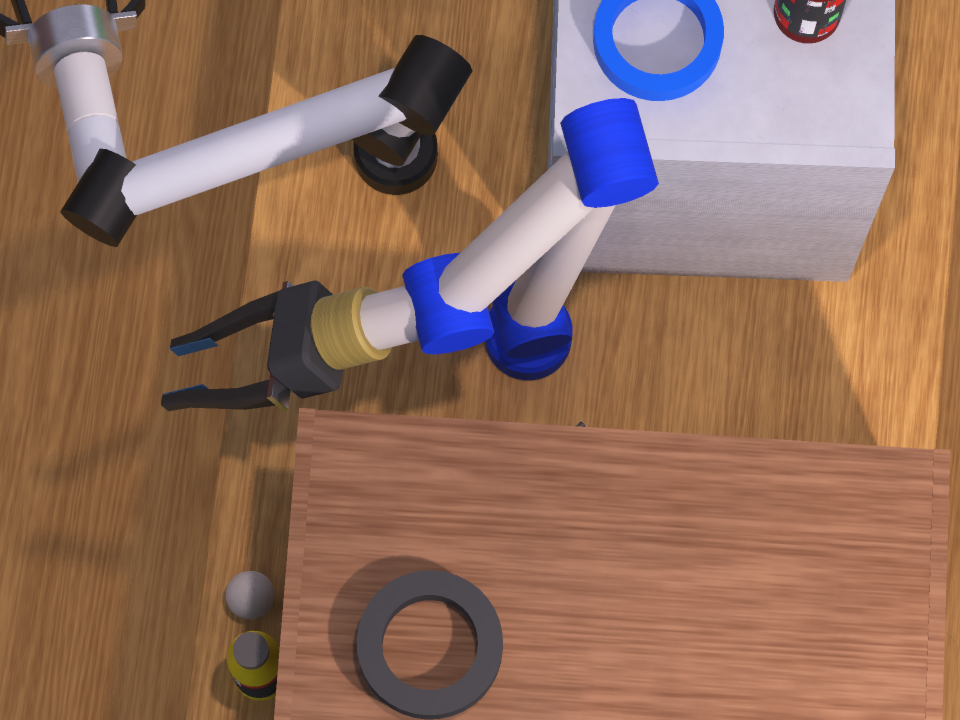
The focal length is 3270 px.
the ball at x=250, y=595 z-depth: 2.85 m
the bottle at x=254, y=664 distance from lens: 2.75 m
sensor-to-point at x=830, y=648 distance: 2.61 m
